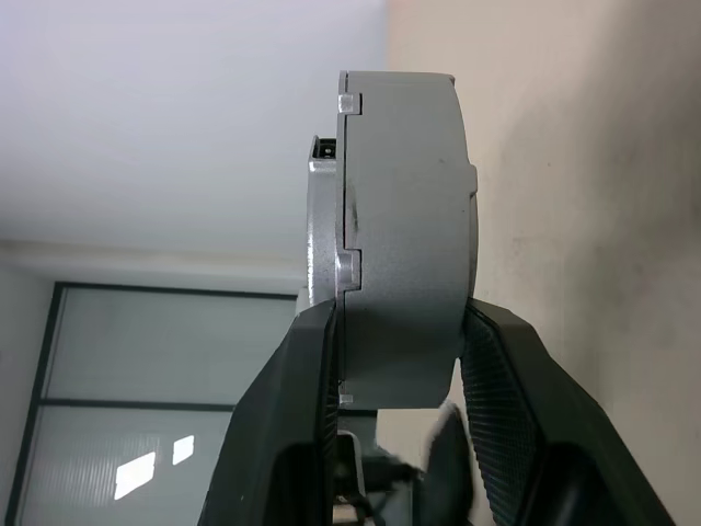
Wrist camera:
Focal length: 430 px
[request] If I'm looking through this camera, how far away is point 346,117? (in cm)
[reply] approx. 9.7 centimetres
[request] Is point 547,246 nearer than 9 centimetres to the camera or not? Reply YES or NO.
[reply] NO
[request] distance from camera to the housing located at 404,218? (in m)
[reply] approx. 0.087 metres
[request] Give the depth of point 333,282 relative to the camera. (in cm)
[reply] approx. 9.3 centimetres
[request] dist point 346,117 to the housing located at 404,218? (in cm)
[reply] approx. 2.8 centimetres
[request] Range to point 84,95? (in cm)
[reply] approx. 93.2 centimetres
